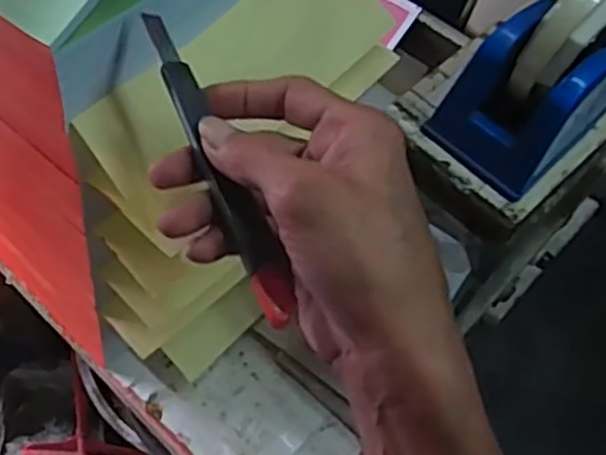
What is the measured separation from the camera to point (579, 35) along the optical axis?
0.400 metres

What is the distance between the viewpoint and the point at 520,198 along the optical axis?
0.457m

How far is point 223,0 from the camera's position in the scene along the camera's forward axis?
0.426 meters

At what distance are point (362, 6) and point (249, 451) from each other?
14.99 inches

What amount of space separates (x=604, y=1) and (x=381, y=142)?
0.176 m

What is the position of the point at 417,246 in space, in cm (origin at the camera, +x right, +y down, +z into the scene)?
(4.1, 0.7, 28.7)

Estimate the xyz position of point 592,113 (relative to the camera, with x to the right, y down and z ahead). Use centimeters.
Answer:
(18.0, -7.3, 51.0)

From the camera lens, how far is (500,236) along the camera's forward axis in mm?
460

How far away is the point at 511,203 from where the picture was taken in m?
0.457

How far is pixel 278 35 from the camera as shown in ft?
1.469

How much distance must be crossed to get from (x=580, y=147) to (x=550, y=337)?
0.307 meters

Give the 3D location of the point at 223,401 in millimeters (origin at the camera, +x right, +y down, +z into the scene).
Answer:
(-73, 155, 667)

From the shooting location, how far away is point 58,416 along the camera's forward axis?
1518 millimetres

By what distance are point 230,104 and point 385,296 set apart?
11.7 centimetres

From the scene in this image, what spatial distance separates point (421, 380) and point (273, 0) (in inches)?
10.37

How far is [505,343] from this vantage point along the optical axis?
2.437ft

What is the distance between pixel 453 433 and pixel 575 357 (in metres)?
0.500

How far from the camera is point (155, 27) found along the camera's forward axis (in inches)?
13.69
